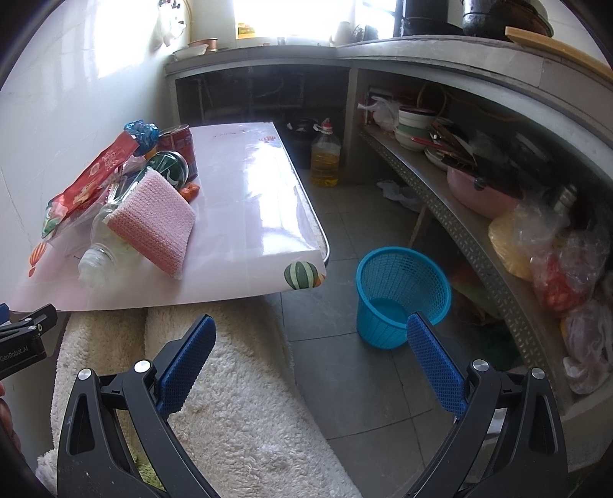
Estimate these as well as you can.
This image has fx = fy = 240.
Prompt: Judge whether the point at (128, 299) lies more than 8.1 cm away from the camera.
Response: yes

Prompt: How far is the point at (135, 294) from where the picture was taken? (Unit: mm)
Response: 184 mm from the camera.

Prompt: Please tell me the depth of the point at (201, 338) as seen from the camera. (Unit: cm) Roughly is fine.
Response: Somewhere near 9 cm.

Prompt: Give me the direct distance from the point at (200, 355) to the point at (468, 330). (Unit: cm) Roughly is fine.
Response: About 83 cm, straight-line.

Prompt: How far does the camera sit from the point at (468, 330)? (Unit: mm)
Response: 651 mm.

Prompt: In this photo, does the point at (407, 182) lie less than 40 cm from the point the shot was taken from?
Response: no

